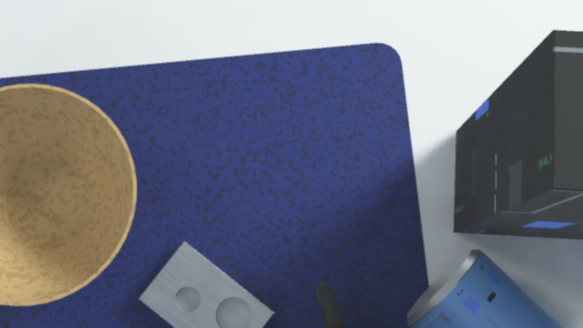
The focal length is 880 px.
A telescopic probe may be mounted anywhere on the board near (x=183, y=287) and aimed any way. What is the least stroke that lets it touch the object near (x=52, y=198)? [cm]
3.9
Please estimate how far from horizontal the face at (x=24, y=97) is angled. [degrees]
68
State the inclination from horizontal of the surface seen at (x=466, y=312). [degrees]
10
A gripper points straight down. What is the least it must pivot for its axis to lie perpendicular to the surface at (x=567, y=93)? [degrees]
0
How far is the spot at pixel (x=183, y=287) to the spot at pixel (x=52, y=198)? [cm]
10.8
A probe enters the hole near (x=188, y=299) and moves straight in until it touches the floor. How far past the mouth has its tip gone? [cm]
0.8
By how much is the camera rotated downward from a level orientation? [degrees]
81
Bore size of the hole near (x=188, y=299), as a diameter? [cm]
1.7
